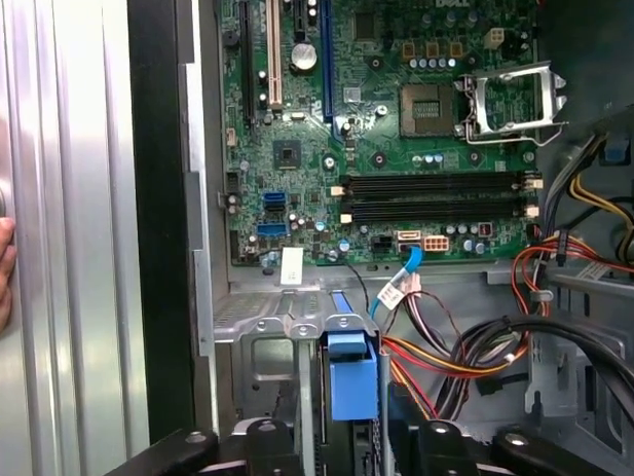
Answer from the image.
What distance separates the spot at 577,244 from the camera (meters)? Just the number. 0.28
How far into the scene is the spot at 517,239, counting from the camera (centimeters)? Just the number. 32
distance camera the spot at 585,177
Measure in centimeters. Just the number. 33
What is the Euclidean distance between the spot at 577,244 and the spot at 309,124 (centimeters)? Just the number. 21
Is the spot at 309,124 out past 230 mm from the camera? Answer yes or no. Yes.
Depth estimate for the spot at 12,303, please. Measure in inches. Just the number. 13
